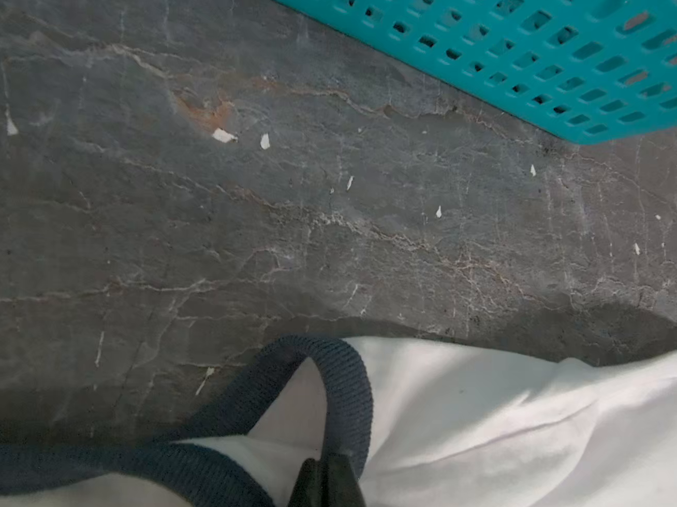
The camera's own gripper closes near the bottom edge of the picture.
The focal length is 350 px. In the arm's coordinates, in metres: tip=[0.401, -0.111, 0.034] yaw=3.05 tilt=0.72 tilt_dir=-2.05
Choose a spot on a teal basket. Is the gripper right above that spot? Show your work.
Teal basket: at (607, 66)
Spot straight below the gripper: (322, 489)
Offset right in the image ≈ 0.102 m
Offset up in the image ≈ 0.130 m
Image right, in the arm's axes = (cos(yaw), sin(yaw)) = (cos(3.05), sin(3.05)) = (-0.996, 0.091)
Image up, in the arm's axes = (-sin(yaw), cos(yaw)) = (-0.091, -0.996)
Move = offset right · image right + offset up · image up = 0.102 · (-0.996, 0.091) + 0.130 · (-0.091, -0.996) = (-0.113, -0.120) m
Target = tip + move = (0.401, -0.111) + (-0.113, -0.120) = (0.288, -0.231) m
Length of the move = √((-0.113)² + (-0.120)²) = 0.165 m
Lined up (within 0.02 m)? 0.165 ≥ 0.02, so no
